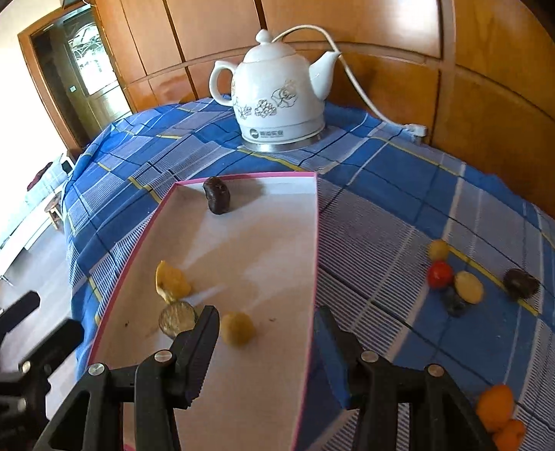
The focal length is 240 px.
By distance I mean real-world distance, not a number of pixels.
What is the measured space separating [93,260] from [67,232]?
0.22 m

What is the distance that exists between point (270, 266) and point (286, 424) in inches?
5.44

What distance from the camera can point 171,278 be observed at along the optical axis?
17.7cm

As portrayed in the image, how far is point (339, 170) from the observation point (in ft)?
1.00

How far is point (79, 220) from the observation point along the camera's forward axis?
356 mm

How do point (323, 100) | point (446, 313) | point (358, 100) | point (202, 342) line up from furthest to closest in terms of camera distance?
point (358, 100) → point (323, 100) → point (446, 313) → point (202, 342)

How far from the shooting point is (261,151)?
37.2 cm

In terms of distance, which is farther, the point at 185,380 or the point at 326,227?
the point at 326,227

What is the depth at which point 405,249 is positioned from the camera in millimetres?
212

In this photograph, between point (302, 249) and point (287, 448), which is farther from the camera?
point (302, 249)

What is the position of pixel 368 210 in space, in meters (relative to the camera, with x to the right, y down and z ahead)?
(0.102, -0.018, 0.250)

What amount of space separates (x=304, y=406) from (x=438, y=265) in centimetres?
16.5

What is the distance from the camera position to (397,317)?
0.554 ft

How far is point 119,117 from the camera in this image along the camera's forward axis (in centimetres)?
313.3

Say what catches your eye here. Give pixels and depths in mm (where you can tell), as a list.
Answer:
- white kettle (277, 96): 298 mm
- blue checked tablecloth (386, 249): 216 mm
- pink-rimmed tray (311, 249)
- red fruit (440, 274): 170 mm
- dark flat disc (177, 318): 164 mm
- small yellow ball (237, 328): 157 mm

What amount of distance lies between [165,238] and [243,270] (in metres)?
0.12

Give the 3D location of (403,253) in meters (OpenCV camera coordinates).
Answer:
(0.126, 0.025, 0.211)

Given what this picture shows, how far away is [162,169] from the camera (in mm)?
390
